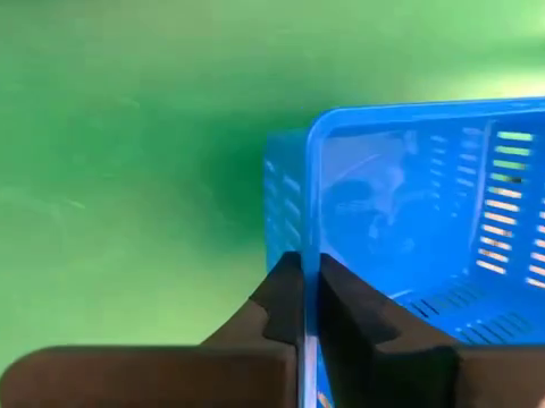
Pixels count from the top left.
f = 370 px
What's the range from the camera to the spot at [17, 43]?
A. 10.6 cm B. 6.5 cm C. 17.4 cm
A.
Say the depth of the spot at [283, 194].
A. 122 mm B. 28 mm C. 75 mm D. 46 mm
A.
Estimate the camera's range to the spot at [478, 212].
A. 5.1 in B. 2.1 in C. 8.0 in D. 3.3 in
C.
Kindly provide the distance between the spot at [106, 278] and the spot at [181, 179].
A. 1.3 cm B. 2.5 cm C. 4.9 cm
C.
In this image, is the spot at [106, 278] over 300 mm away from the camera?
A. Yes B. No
B.
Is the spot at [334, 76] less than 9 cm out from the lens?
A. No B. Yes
A.
